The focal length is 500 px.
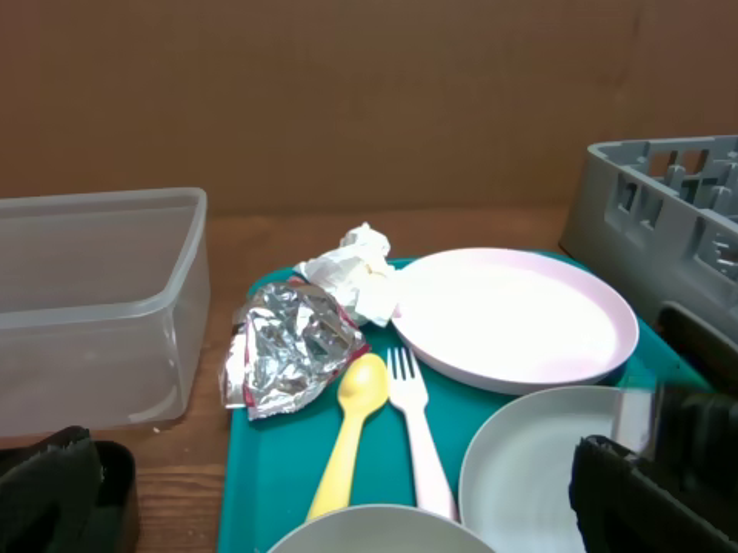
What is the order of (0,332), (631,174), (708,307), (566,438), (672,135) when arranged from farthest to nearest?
(672,135) → (631,174) → (708,307) → (566,438) → (0,332)

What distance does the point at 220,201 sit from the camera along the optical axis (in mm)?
607

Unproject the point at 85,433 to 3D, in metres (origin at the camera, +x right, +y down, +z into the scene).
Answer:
(-0.053, 0.029, 0.089)

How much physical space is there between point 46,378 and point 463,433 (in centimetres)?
24.8

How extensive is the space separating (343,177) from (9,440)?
16.72 inches

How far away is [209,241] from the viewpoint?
0.545m

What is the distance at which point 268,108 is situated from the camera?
1.818 feet

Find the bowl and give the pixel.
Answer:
(382, 529)

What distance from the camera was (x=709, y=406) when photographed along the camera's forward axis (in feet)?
0.503

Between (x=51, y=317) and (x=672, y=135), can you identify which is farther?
(x=672, y=135)

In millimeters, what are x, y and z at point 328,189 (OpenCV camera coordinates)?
(-51, -106, 608)

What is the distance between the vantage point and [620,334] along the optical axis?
0.380 metres

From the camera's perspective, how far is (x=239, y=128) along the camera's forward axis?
563mm

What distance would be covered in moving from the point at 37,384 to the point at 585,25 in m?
0.593

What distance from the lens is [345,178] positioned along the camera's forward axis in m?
0.603

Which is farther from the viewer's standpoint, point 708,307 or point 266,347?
point 708,307

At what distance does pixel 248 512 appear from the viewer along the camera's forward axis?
0.840ft

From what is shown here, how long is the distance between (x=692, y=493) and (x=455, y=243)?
47.6cm
